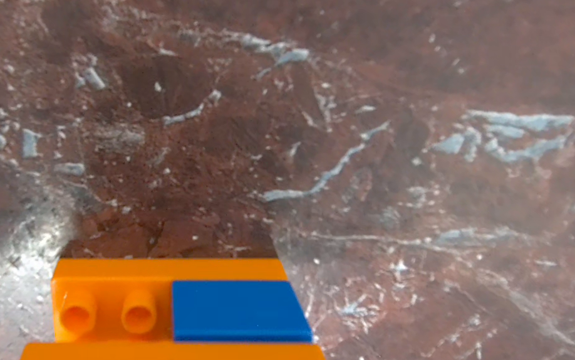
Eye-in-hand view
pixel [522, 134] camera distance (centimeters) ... 13
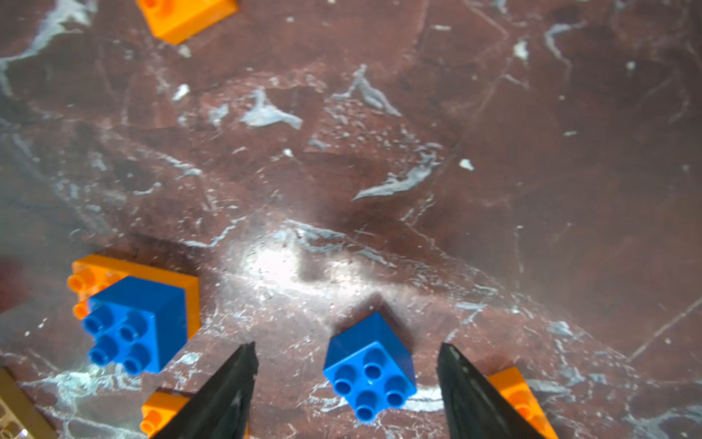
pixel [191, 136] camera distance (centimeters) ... 11
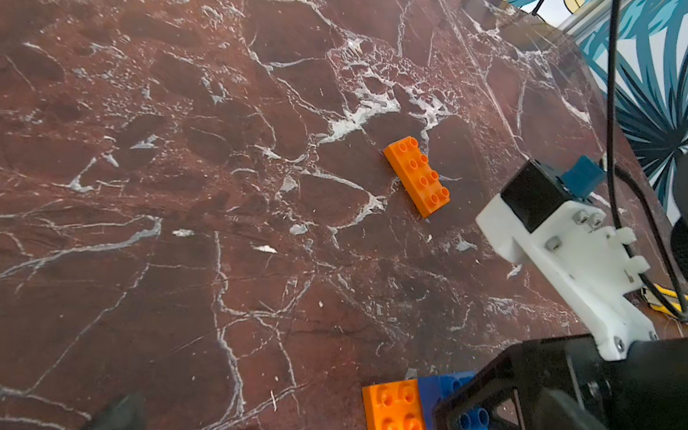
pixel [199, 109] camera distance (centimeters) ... 27
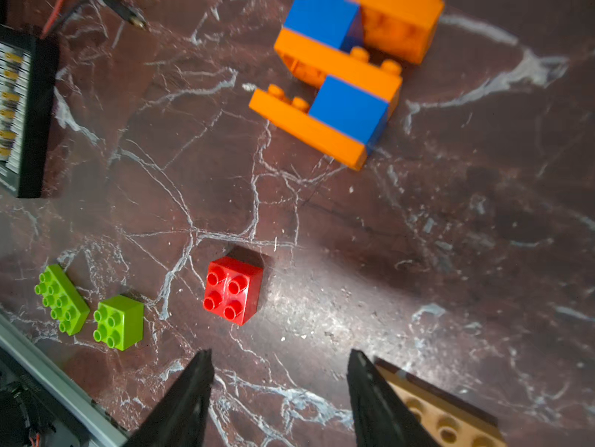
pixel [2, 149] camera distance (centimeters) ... 23
